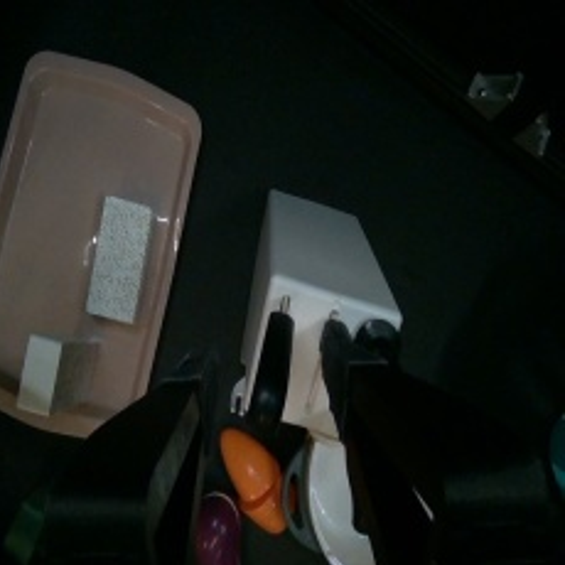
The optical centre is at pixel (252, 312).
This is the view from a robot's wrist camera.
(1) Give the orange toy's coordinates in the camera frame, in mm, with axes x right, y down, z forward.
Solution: [-6, 86, 293]
